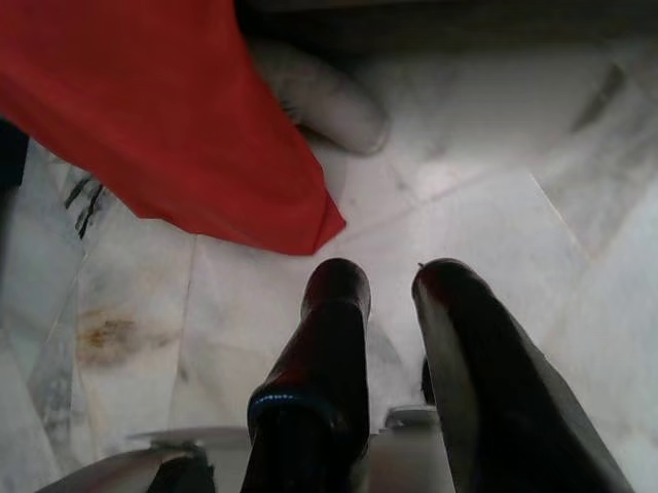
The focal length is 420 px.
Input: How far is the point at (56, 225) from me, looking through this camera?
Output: 87.1 cm.
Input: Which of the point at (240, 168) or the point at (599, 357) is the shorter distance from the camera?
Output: The point at (240, 168).
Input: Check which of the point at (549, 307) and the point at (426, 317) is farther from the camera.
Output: The point at (549, 307).
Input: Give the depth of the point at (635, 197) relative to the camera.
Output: 52.8 cm.
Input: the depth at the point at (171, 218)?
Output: 67.7 cm.
